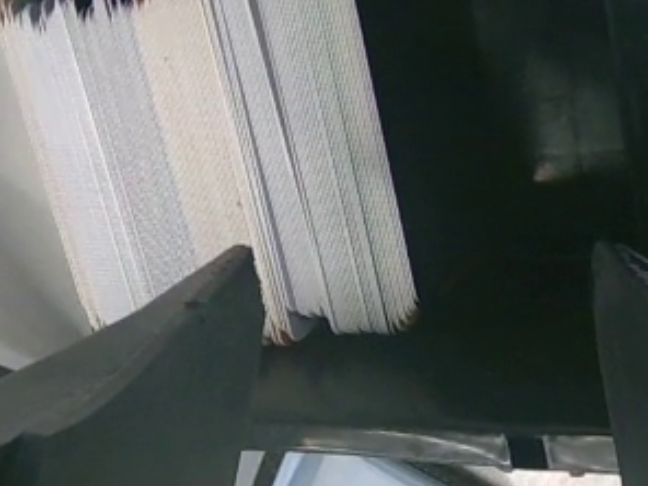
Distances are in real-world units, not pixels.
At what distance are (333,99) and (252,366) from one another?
0.053 m

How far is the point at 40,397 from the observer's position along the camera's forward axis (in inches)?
3.46

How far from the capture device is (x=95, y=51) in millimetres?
182

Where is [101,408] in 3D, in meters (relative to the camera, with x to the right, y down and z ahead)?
(-0.020, 0.015, 0.085)

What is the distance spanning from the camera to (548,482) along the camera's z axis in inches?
10.10

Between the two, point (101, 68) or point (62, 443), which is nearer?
point (62, 443)

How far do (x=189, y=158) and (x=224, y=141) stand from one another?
0.033ft

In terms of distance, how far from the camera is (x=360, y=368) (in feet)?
0.578

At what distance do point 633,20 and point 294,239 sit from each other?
0.082 meters

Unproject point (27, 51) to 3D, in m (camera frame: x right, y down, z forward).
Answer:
(-0.063, -0.041, 0.188)

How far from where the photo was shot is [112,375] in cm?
9.3

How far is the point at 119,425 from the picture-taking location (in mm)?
88

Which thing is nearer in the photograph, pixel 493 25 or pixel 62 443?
pixel 62 443

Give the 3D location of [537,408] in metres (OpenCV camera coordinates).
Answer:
(0.039, 0.030, 0.156)

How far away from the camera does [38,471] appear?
7.1 cm

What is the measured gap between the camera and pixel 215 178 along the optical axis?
0.597 ft

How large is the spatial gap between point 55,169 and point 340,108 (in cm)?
7.1

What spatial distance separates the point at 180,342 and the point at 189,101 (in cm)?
8.2

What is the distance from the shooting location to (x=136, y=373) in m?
0.094

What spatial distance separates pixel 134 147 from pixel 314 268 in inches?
1.82
